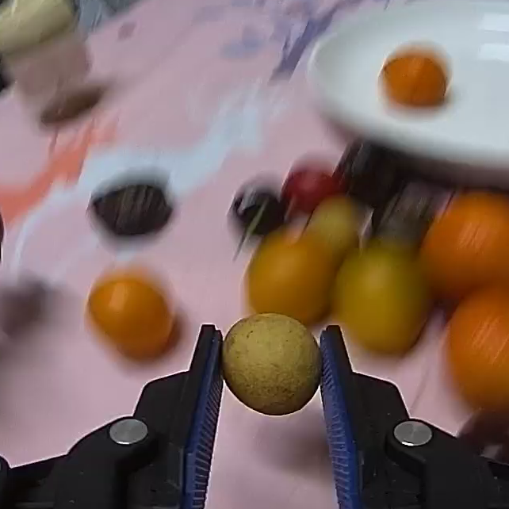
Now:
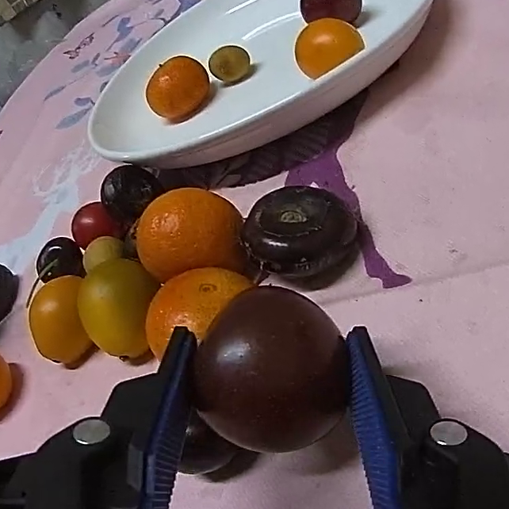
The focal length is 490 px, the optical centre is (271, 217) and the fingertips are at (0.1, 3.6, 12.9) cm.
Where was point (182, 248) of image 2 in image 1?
[481, 270]
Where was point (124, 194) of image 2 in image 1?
[369, 176]
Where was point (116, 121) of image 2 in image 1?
[336, 85]
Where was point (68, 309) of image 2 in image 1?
[310, 278]
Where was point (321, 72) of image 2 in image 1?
out of view
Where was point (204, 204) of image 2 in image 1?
[502, 232]
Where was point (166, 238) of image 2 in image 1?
[470, 254]
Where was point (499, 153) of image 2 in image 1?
out of view
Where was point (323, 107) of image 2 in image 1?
out of view
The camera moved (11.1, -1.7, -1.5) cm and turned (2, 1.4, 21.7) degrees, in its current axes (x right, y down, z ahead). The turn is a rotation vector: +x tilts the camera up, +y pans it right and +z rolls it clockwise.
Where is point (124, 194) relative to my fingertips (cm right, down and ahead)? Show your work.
In image 1: (369, 176)
Lens distortion: small
Corrected for the turn = (369, 176) rotated by (-2, -1.4, -21.7) degrees = (338, 162)
Disparity in x = 338 - 124 = 214 px
Pixels from centre = 338 - 271 = 67 px
Depth = (focal length * move right - pixels from centre * move ahead) / disparity = (490 * 11.1 - 67 * (-1.5)) / 214 = (5439 - (-100.5)) / 214 = 5539.5 / 214 = 25.9 cm
Right of the camera ≈ -8.0 cm
Down from the camera ≈ -1.3 cm
From the fingertips = (right, down, depth) - fingertips = (-8.0, -1.3, 25.9) - (0.1, 3.6, 12.9) = (-8.1, -4.9, 13.0) cm
If I closed now, would that point be between the fingertips? no
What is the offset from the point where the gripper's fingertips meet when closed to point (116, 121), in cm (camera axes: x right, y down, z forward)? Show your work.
In image 1: (336, 85)
Lens distortion: small
Corrected for the turn = (336, 85) rotated by (-2, -1.4, -21.7) degrees = (274, 91)
Disparity in x = 274 - 116 = 158 px
Pixels from centre = 274 - 271 = 3 px
Depth = (focal length * move right - pixels from centre * move ahead) / disparity = (490 * 11.1 - 3 * (-1.5)) / 158 = (5439 - (-4.5)) / 158 = 5443.5 / 158 = 34.5 cm
Right of the camera ≈ -11.5 cm
Down from the camera ≈ -7.1 cm
From the fingertips = (right, down, depth) - fingertips = (-11.5, -7.1, 34.5) - (0.1, 3.6, 12.9) = (-11.6, -10.7, 21.6) cm
If I closed now, would that point be between the fingertips? no
